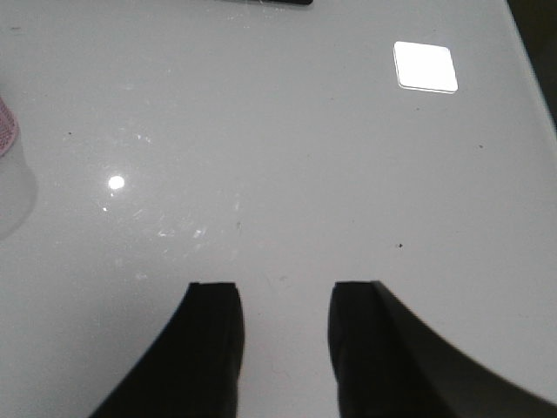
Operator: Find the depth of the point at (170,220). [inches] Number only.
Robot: 14.9
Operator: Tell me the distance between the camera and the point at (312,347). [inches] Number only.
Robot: 13.5
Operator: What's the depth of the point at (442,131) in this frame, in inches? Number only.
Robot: 18.6
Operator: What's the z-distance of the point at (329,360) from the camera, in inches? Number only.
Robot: 13.3
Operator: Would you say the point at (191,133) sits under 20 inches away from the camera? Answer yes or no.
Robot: Yes.
